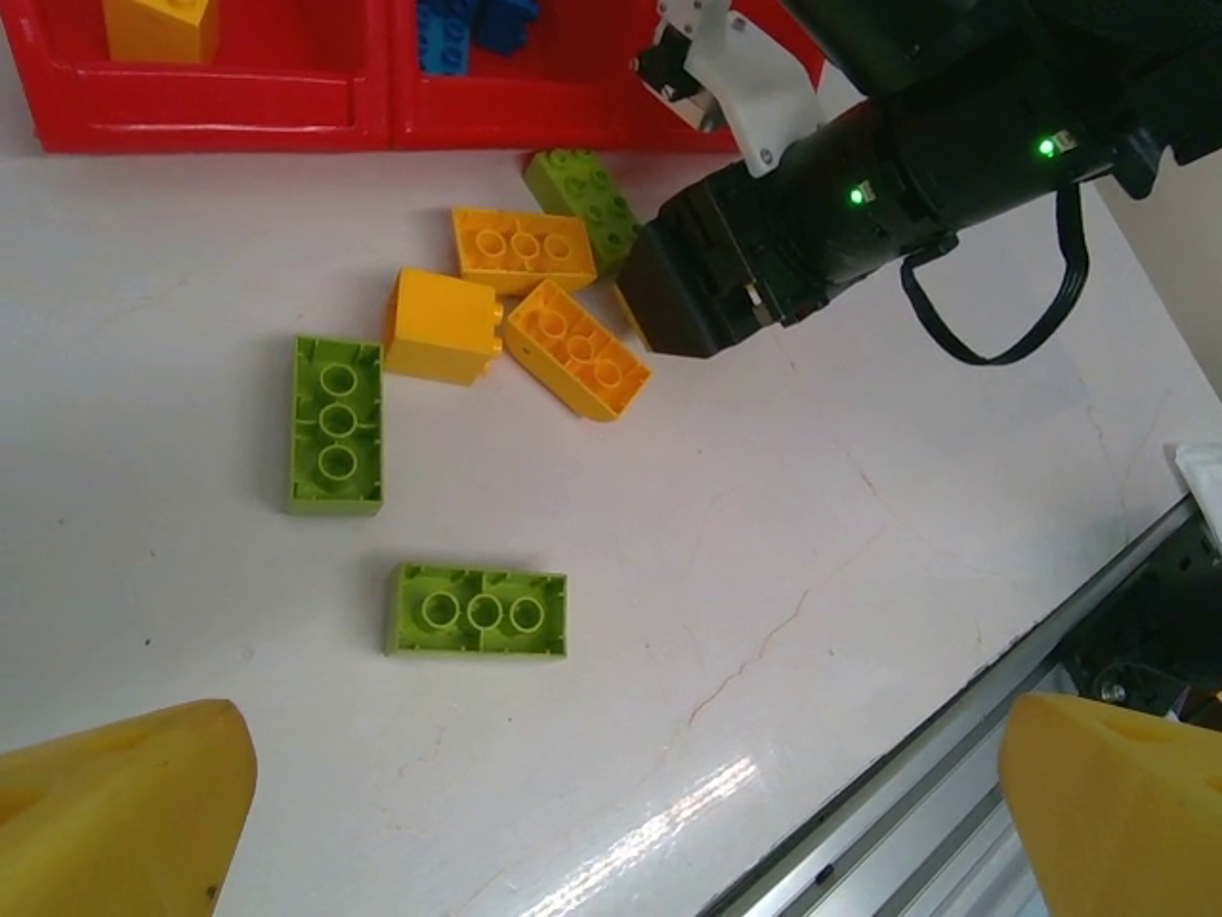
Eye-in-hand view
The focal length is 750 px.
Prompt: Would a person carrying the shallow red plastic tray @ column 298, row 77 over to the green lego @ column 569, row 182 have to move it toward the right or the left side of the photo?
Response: Right.

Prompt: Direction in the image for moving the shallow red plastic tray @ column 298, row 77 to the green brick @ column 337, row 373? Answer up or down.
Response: Down.

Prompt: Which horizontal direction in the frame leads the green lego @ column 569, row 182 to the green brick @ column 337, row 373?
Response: Left.

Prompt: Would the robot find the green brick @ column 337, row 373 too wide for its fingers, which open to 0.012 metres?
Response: Yes.

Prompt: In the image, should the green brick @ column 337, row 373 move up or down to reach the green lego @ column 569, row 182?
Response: Up.

